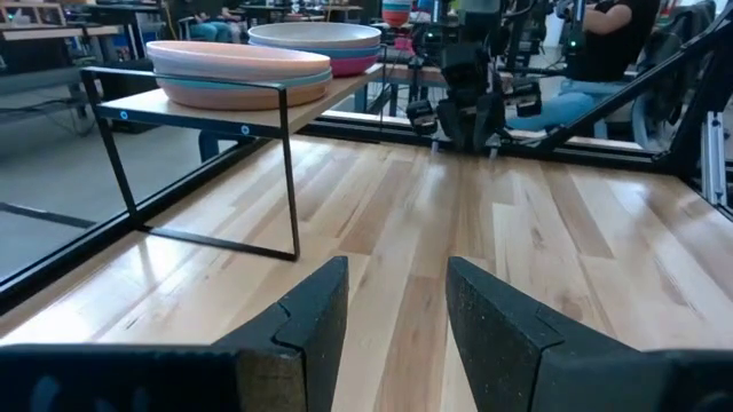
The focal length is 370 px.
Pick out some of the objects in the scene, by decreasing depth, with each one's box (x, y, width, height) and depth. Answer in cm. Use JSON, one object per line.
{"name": "peach plastic plate", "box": [249, 22, 132, 26], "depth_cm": 52.4}
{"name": "pink plastic bowl", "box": [331, 55, 47, 23], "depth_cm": 51.1}
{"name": "peach plastic plate", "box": [147, 41, 183, 36], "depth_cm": 31.6}

